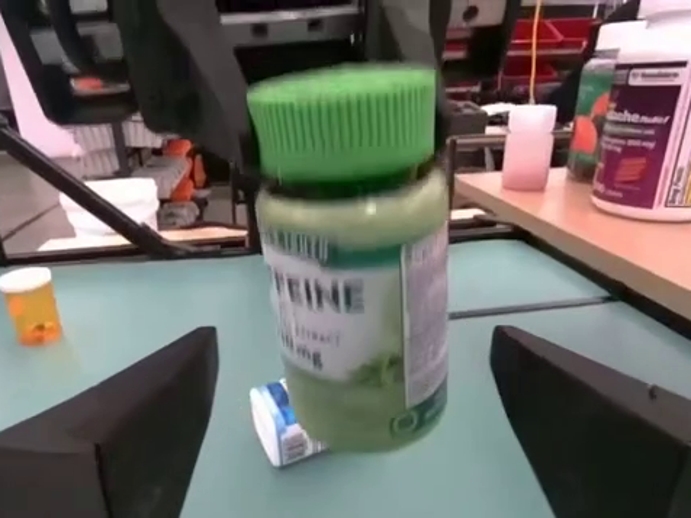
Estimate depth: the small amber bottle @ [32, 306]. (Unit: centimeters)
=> 44.6 cm.
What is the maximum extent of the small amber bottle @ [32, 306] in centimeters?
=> 7.7 cm.
